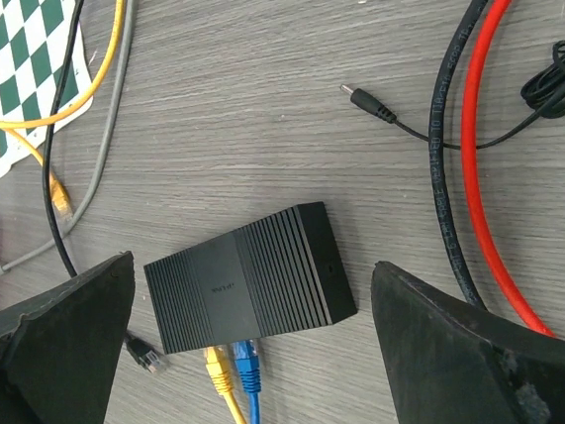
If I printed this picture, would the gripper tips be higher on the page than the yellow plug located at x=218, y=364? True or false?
True.
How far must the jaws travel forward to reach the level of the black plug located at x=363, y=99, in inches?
4.2 in.
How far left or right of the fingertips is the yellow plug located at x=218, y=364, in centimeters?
2.3 cm to the left.
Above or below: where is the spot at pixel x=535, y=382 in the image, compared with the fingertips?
Below.
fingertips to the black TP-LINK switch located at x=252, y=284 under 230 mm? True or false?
True.
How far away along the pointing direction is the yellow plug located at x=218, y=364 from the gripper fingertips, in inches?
1.0 in.
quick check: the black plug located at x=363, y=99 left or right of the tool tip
Right.
